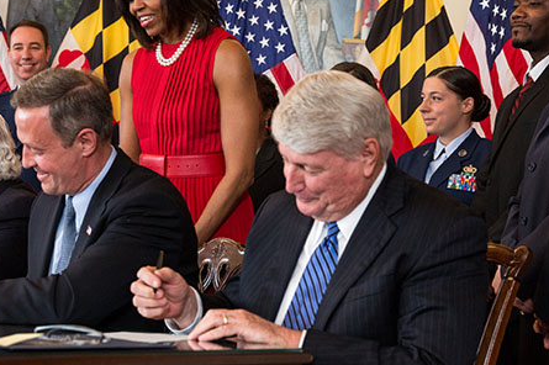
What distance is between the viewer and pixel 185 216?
108 inches

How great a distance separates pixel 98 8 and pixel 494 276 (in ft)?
14.6

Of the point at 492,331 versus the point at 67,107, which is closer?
the point at 492,331

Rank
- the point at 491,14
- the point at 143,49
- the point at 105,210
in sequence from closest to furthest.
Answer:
the point at 105,210, the point at 143,49, the point at 491,14

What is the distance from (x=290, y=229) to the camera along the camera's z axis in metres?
2.38

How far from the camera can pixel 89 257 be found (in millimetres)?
2510

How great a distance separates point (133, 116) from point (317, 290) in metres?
1.84

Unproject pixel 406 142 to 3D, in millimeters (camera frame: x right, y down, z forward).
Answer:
(769, -235, 6232)

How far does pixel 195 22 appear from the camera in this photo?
371 cm

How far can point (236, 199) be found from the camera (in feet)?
11.7

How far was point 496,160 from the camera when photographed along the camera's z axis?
4239 mm

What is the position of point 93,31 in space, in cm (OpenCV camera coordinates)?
(-114, -95, 660)

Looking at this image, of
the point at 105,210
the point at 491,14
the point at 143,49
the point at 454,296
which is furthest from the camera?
the point at 491,14

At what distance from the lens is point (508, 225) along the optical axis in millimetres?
3362

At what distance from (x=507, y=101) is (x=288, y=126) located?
8.33 feet

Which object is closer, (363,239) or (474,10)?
(363,239)

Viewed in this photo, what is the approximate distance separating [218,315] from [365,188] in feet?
1.55

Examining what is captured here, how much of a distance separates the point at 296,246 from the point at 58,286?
545 millimetres

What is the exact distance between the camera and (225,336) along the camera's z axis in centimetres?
188

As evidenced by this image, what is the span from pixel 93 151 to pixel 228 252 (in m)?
0.54

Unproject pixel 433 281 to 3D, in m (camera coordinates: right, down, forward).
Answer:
(0.30, 0.19, 2.06)

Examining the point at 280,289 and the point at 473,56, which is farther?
the point at 473,56

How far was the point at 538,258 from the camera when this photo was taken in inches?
112
